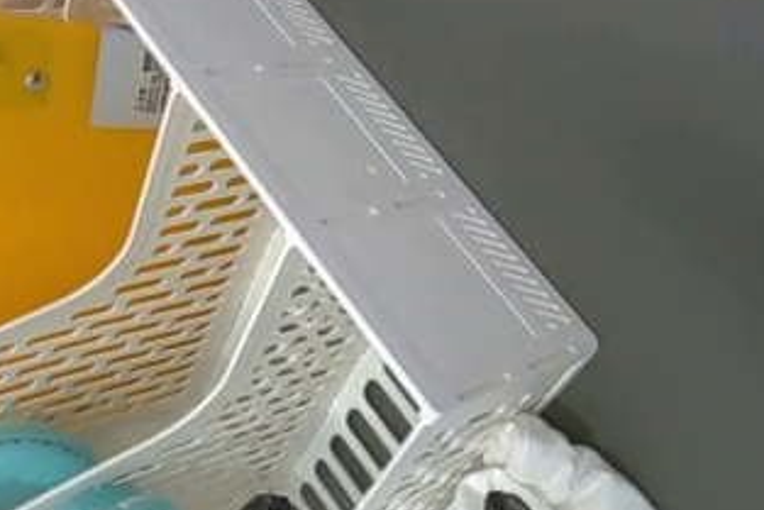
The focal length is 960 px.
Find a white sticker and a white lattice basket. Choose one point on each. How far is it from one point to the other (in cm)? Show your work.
White sticker: at (130, 81), depth ≈ 38.2 cm
White lattice basket: at (313, 325), depth ≈ 39.6 cm
Difference across the image ≈ 12.1 cm
Depth difference = 39.6 − 38.2 = 1.4 cm
Distance = √(difference across the image² + depth difference²) = √(12.1² + 1.4²) = 12.2 cm
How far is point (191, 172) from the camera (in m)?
0.400
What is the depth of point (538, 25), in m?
0.334
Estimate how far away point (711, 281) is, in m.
0.313
